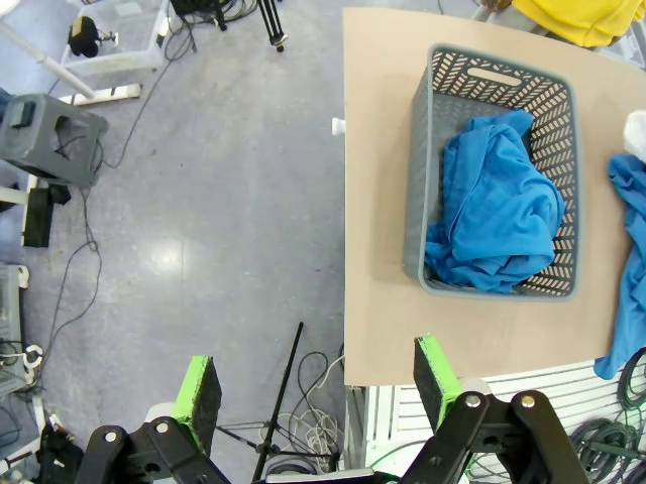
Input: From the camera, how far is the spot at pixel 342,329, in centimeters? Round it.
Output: 136 cm
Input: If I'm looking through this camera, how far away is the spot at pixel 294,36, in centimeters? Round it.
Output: 140 cm
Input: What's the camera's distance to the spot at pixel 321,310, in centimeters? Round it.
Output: 137 cm
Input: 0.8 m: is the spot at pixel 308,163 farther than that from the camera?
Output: Yes
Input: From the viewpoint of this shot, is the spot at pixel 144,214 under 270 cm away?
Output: Yes
